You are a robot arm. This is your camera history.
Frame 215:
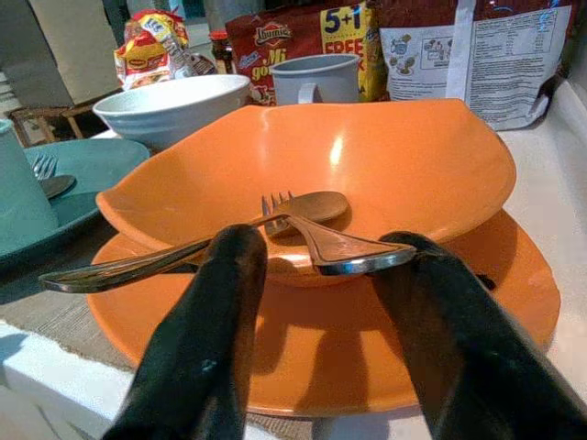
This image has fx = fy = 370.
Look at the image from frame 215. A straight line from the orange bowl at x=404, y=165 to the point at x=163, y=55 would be 42 cm long.
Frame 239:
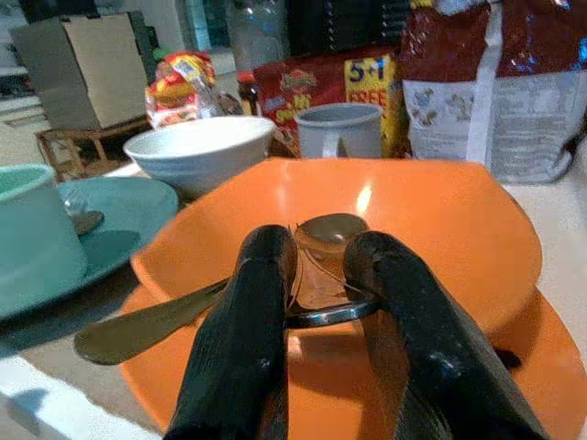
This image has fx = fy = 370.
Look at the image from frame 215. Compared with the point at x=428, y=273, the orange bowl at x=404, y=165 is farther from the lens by 14 cm.
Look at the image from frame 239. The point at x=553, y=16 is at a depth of 28 cm.
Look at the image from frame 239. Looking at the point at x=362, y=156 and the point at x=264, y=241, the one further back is the point at x=362, y=156.
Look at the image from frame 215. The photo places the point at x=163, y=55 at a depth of 50 cm.
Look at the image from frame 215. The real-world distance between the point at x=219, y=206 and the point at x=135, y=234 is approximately 8 cm.
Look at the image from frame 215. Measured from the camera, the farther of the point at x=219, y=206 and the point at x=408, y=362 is the point at x=219, y=206.
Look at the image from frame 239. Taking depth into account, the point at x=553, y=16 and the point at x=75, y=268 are 40 cm apart.
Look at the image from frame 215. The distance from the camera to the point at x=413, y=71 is 33 cm.
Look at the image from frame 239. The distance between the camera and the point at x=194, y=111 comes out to 52 cm.
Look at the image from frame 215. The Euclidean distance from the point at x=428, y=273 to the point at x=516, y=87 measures 30 cm.
